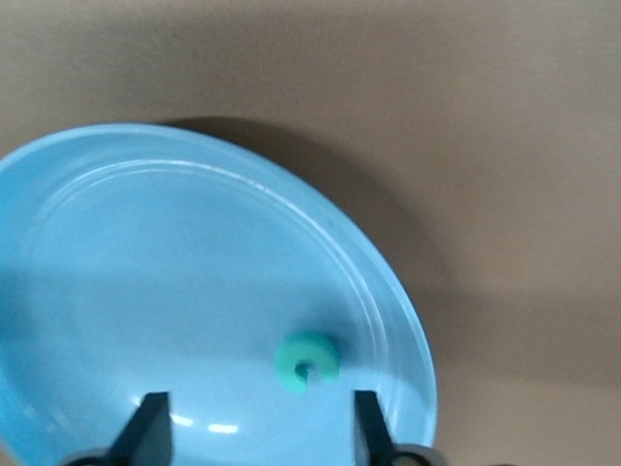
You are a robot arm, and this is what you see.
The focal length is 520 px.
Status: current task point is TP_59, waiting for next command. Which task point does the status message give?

It gives TP_59.

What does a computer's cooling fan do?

It moves air over the hot parts to keep them from overheating.

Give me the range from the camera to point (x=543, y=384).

7.8in.

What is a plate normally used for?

A plate is normally used for holding or serving food.

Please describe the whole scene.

A light blue plate rests on a plain tan or brownish surface, with a small green ring-like object on it. The dark tips of a gripper reach in from the bottom edge, and soft shadows fall across the surface.

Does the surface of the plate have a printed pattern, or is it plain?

It is plain and shiny, with no printed pattern.

